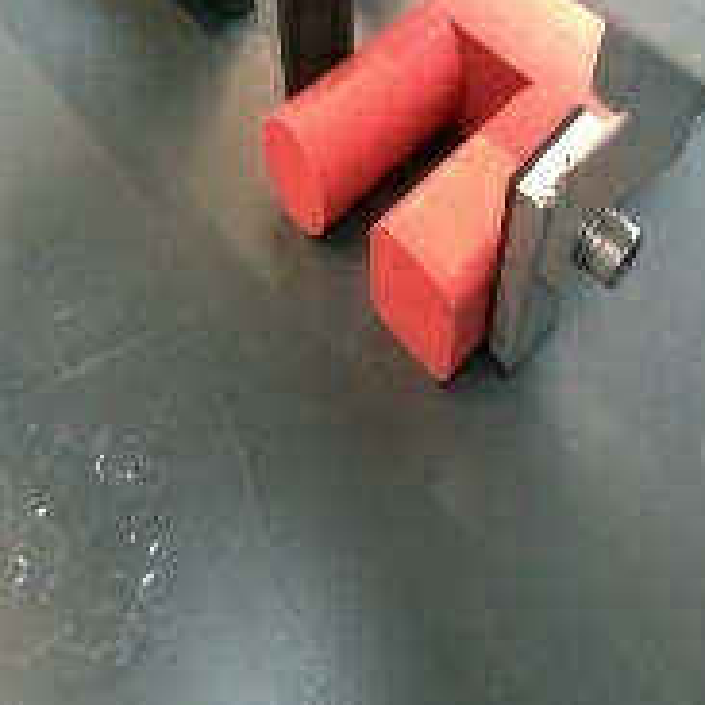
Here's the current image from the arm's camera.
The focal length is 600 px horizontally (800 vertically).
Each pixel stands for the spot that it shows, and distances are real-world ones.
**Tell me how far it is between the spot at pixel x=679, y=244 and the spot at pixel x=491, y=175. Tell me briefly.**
roughly 2.1 inches

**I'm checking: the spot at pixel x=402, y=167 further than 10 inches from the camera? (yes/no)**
no

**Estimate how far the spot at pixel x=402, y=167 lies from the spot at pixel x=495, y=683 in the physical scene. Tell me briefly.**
approx 4.0 inches

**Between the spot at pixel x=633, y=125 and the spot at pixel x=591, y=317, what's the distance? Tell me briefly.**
roughly 1.9 inches

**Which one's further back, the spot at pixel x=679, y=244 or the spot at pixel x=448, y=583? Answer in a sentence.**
The spot at pixel x=679, y=244, it's more distant.

